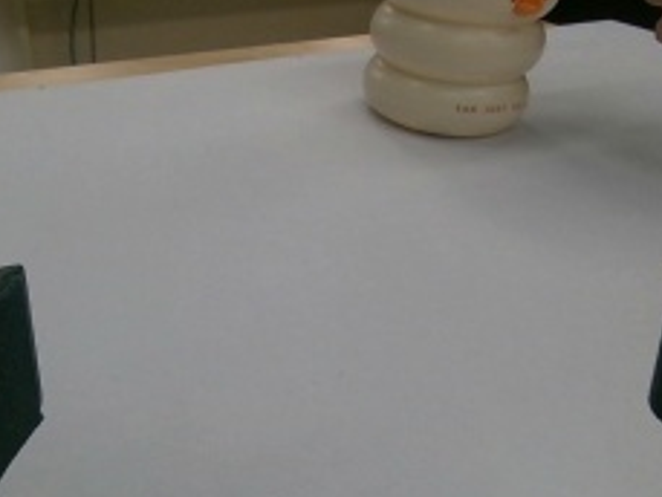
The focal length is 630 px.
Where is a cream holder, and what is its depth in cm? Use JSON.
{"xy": [458, 30], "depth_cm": 33.9}
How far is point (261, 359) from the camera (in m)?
0.210
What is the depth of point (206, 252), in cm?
26.0
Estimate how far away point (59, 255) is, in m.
0.253
